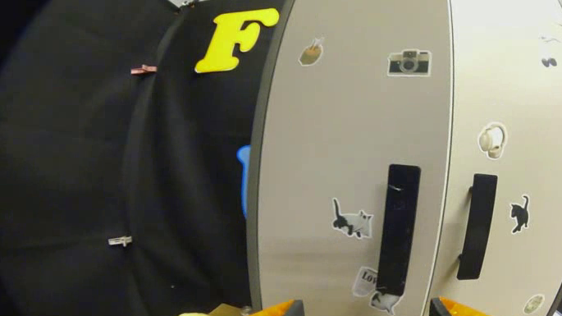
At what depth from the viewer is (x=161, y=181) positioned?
928 millimetres

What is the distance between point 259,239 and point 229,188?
1.657 feet

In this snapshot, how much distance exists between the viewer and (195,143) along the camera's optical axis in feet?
2.936

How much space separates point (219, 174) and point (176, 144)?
216 millimetres

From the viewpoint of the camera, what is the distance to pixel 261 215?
36.0 cm

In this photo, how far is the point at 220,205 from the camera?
2.805ft

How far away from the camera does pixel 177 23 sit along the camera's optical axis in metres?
0.983

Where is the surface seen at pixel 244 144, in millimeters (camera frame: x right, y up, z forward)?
(-120, 48, 835)

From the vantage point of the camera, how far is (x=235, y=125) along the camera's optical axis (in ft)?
2.782

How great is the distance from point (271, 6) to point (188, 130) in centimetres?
59.8

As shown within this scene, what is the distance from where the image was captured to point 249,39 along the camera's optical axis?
0.869 metres

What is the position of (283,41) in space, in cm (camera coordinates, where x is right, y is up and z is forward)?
(-1.0, 20.5, 37.7)

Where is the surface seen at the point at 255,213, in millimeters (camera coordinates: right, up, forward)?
(-39, -88, 368)

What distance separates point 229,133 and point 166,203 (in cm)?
39.2

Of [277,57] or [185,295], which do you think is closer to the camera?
[277,57]

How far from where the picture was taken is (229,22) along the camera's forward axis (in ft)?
2.980

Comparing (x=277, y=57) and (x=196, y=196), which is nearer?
(x=277, y=57)

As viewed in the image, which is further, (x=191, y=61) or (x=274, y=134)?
(x=191, y=61)

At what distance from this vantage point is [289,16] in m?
0.383

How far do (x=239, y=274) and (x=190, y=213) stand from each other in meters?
0.290

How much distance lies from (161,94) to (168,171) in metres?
0.336
